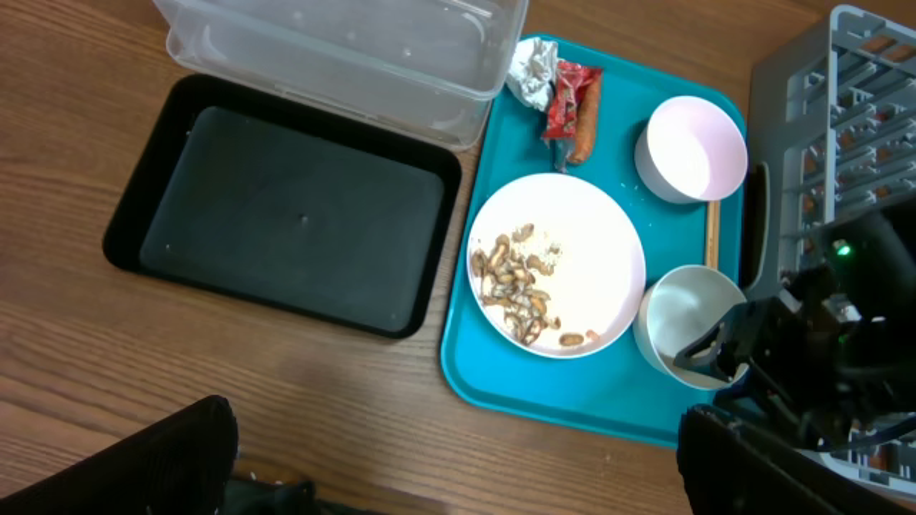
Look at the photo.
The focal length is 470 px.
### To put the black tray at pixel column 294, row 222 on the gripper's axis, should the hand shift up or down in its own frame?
It's down.

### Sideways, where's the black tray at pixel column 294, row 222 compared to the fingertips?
About 15.7 cm left, I think.

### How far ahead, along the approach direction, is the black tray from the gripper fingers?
The black tray is 33.9 cm ahead.

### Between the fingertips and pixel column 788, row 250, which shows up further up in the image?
In the image, pixel column 788, row 250 appears further up.

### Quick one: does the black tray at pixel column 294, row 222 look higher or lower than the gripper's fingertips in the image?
In the image, the black tray at pixel column 294, row 222 appears higher than the gripper's fingertips.

